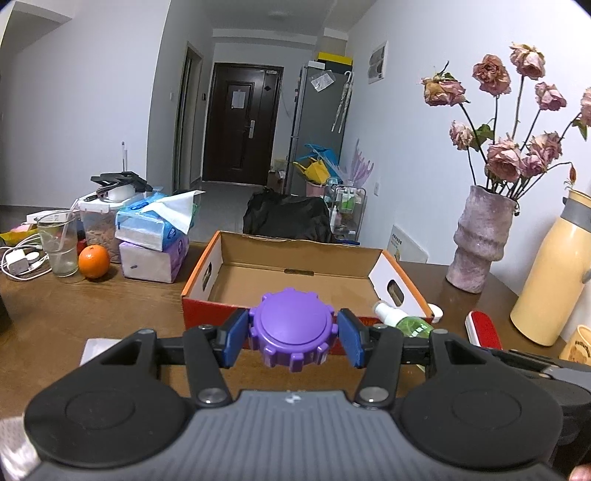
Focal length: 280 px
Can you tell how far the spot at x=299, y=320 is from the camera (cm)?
14.7 cm.

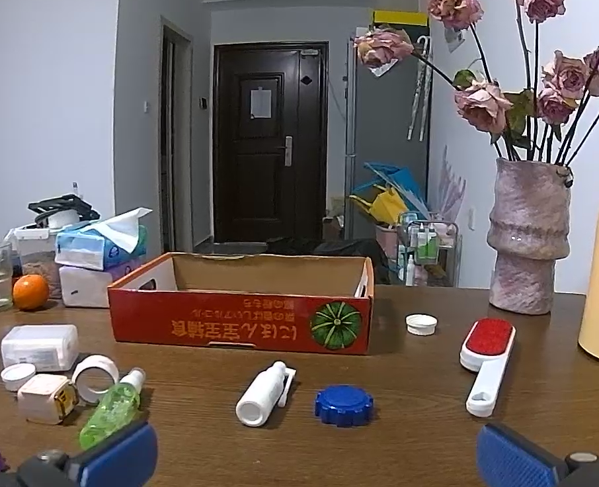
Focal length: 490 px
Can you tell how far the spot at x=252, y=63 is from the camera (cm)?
487.8 cm.

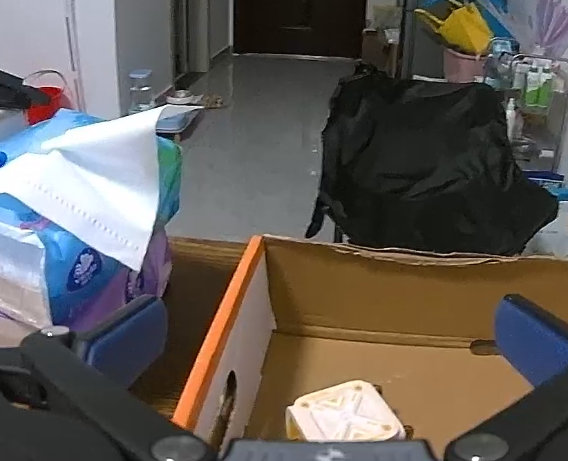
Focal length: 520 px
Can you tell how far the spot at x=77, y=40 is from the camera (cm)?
234.1 cm.

